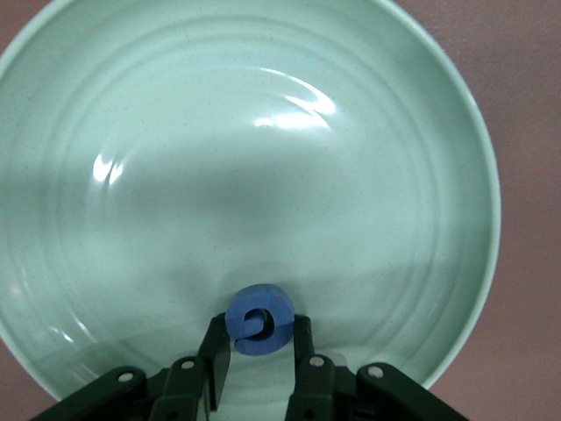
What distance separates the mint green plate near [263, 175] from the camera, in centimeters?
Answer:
14.1 cm
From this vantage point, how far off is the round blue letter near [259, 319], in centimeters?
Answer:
14.9 cm
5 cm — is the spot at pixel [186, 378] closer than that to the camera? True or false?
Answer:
False
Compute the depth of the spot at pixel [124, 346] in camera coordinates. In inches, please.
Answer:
5.9 in
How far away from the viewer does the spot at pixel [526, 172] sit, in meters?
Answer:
0.144 m
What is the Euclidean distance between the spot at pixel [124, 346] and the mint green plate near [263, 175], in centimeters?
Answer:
9.8 cm
